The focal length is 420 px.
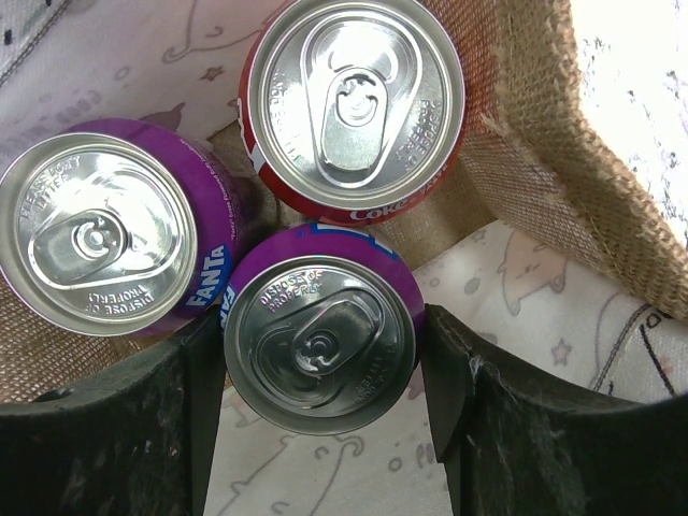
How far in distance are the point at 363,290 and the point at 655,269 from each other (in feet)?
0.223

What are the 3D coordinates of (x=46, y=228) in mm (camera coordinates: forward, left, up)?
(109, 78, 8)

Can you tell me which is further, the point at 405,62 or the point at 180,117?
the point at 180,117

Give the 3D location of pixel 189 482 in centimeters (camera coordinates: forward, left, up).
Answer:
(10.0, 3.7, -5.3)

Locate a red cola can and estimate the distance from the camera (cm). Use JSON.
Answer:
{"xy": [355, 102], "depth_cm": 10.4}

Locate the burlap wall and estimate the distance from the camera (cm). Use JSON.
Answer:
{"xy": [559, 161], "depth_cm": 9.4}

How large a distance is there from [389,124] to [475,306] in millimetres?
91

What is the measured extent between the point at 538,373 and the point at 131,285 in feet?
0.331

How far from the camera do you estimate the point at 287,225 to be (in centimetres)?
21.9

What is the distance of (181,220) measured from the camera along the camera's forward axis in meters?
0.110

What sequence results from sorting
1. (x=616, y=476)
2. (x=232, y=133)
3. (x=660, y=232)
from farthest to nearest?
(x=232, y=133)
(x=660, y=232)
(x=616, y=476)

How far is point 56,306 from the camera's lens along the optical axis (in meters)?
0.113

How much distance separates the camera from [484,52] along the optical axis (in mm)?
95

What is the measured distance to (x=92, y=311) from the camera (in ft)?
0.372

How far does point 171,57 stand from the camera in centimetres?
12.5

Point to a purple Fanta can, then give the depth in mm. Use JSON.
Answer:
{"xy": [97, 247], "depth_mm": 110}

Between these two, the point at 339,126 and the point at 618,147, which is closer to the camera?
the point at 339,126

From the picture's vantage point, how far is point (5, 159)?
0.355ft

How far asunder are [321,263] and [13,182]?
0.267 feet

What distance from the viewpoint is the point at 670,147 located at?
0.223 m
